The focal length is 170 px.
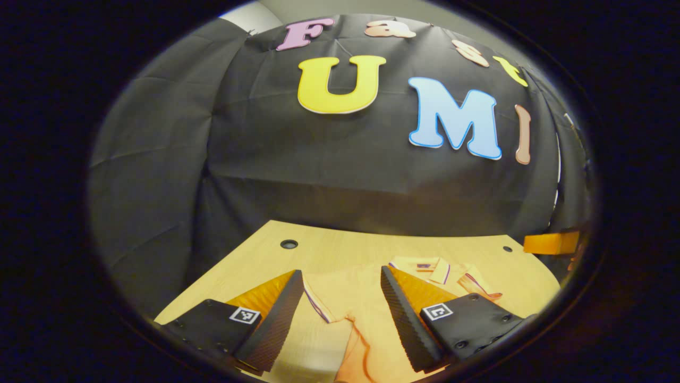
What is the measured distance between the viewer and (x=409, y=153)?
0.53m

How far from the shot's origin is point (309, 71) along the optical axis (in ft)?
1.63

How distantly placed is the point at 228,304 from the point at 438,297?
0.13 meters

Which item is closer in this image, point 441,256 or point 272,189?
point 441,256

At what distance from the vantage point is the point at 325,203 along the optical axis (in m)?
0.61

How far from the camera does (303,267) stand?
0.39 metres

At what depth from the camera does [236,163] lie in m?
0.62

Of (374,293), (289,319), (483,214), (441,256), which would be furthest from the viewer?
(483,214)

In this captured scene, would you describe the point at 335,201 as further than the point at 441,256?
Yes

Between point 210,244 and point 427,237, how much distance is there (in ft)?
3.56

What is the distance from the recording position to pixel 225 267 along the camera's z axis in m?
0.32

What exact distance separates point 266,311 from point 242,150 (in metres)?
0.72

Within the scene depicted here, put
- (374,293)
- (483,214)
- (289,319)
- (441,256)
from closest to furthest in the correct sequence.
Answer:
(289,319) < (374,293) < (441,256) < (483,214)

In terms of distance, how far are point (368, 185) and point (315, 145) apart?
9.60 inches

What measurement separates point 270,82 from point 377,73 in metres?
0.46

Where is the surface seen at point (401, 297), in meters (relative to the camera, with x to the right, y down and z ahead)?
(0.040, 0.074, 0.088)

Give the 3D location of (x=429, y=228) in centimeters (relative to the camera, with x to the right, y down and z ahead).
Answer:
(34.3, 13.5, 58.3)

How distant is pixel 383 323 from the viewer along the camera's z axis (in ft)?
0.73

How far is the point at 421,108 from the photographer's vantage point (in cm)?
47.5

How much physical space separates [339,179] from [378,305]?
451 mm

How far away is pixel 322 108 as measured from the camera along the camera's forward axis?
530 mm

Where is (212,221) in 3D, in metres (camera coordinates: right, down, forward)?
(-0.681, 0.144, 0.707)

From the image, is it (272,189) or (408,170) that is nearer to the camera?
(408,170)
